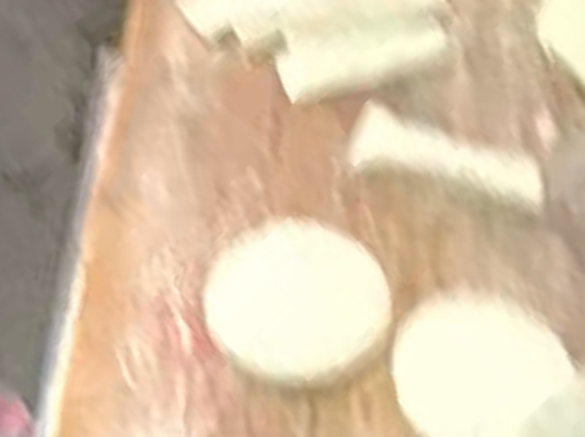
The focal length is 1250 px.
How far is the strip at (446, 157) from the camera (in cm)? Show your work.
Edge pixels: (351, 135), (543, 179)
Actual size: about 9.7 cm
Apparent size = sqrt((543 - 351)^2 + (179 - 135)^2) = 197 px
Depth = focal length * actual size / apparent size = 1250 * 9.7 / 197 = 61.5 cm
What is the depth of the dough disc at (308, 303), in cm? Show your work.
Edge pixels: (201, 303), (392, 303)
Actual size: about 8.6 cm
Apparent size = 392 - 201 = 191 px
Depth = focal length * actual size / apparent size = 1250 * 8.6 / 191 = 56.3 cm
